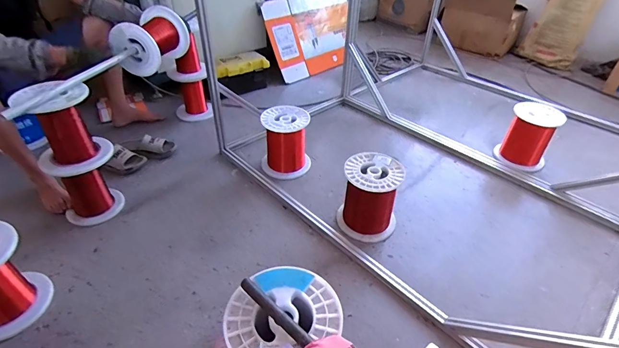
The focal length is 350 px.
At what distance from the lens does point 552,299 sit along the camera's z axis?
1.02 metres

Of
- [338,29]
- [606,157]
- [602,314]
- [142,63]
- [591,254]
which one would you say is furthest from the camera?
[338,29]

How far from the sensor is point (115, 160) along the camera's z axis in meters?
1.38

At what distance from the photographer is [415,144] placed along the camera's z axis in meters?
1.64

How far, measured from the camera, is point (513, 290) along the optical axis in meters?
1.05

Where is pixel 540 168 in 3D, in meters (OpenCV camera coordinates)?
(1.002, -0.022, 1.499)

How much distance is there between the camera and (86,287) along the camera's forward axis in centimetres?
103.9

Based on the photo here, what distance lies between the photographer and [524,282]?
107.5cm

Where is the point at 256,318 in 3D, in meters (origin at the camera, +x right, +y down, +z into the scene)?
(-0.077, 0.210, 0.504)

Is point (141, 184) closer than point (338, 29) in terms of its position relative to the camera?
Yes

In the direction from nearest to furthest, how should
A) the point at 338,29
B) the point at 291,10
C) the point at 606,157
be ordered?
the point at 606,157 < the point at 291,10 < the point at 338,29

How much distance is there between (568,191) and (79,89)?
1.77 m

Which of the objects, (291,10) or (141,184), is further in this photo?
(291,10)

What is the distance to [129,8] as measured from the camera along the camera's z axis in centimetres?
146.5

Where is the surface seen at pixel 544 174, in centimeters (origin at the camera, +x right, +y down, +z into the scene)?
(99.8, 0.3, 147.0)

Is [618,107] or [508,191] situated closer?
[508,191]

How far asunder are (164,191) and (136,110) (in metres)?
0.63

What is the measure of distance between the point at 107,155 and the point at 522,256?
1447 mm

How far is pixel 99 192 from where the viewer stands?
127.6 centimetres

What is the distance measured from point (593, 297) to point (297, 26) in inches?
74.11

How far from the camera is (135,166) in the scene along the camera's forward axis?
1.42 metres

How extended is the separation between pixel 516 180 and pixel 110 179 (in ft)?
5.47

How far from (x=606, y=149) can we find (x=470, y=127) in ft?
2.03
